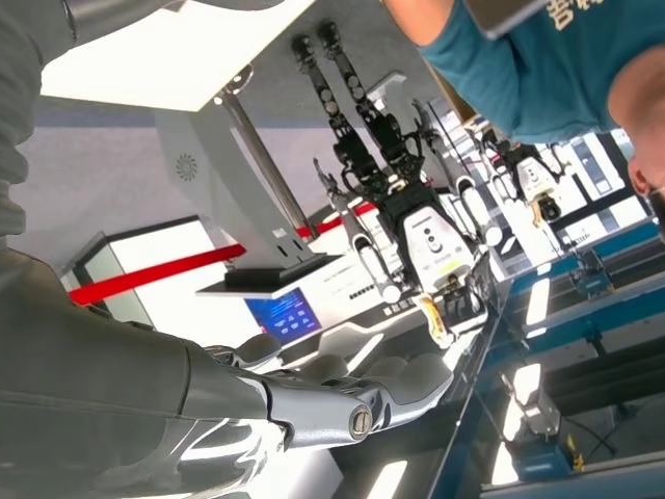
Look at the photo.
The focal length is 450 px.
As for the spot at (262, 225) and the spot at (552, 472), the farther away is the spot at (552, 472).
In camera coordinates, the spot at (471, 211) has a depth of 2.29 metres.
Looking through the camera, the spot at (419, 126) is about 2.35 metres away.
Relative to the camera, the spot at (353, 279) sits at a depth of 6.85 metres.
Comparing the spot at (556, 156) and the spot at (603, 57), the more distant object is the spot at (556, 156).
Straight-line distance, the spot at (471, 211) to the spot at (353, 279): 4.62 metres.
